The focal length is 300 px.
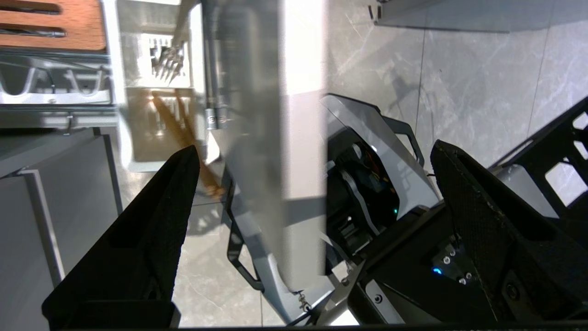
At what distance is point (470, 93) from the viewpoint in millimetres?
1141

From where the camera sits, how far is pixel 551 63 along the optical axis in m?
1.22

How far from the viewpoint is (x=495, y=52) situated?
3.690ft

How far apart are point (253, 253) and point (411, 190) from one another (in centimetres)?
45.5

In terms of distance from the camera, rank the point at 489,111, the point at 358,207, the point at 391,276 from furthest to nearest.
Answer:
the point at 489,111 → the point at 358,207 → the point at 391,276

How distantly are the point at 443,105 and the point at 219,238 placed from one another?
0.93 m

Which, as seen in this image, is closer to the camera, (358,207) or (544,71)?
(358,207)

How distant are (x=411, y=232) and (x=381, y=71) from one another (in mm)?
726

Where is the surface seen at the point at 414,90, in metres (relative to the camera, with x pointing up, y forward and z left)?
(0.283, 1.062, -0.444)

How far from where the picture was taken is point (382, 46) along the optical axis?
972mm

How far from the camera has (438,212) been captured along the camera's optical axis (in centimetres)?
40.8

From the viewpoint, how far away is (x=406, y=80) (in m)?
1.04

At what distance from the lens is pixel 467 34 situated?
106.9cm

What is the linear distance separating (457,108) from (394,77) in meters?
0.32

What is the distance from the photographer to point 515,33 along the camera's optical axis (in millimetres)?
1128

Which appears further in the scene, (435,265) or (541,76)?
(541,76)

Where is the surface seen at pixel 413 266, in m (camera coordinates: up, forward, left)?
(-0.112, 0.345, -0.143)
